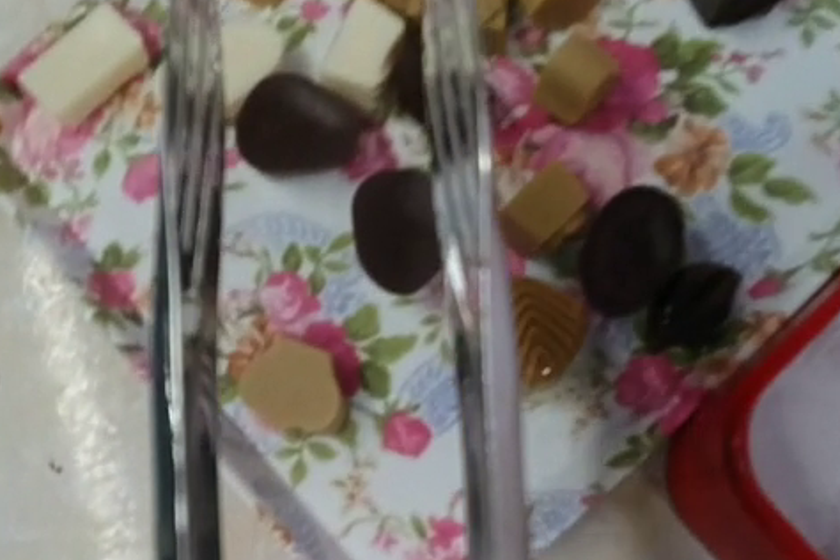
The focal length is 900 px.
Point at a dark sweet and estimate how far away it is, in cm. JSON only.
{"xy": [296, 126], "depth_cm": 23.5}
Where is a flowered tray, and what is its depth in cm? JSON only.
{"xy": [771, 121], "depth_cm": 24.4}
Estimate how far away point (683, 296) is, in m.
0.227
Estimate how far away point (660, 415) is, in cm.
22.4
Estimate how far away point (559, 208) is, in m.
0.223
